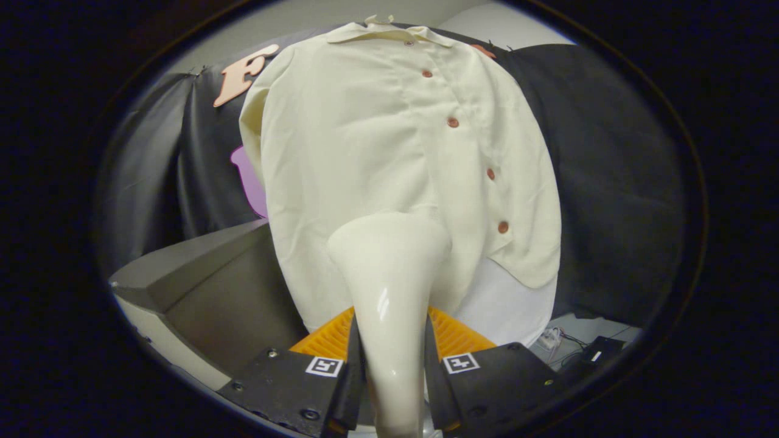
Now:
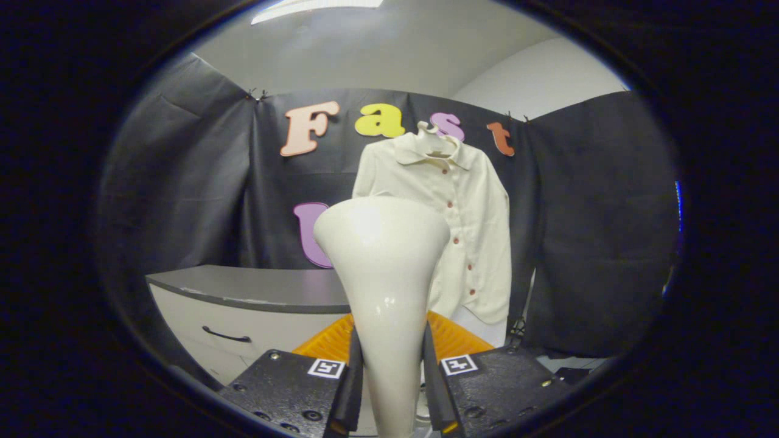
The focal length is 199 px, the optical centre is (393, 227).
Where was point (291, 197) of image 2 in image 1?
[228, 145]
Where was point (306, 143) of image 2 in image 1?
[240, 85]
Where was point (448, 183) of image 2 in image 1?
[417, 53]
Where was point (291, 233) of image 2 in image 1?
[235, 187]
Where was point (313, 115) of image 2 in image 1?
[249, 62]
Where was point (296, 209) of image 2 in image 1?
[233, 156]
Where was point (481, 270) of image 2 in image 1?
[512, 181]
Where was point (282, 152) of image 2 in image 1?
[215, 104]
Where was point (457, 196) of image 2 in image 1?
[438, 67]
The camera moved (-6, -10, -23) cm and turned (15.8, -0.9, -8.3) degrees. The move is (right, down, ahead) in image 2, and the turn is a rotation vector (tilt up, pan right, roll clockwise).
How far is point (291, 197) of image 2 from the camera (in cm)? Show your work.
Match in image 1: (228, 145)
Lens distortion: too large to triangulate
Depth by eye ≈ 70.8 cm
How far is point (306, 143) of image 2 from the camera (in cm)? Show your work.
Match in image 1: (240, 85)
Lens distortion: too large to triangulate
Depth by eye ≈ 70.0 cm
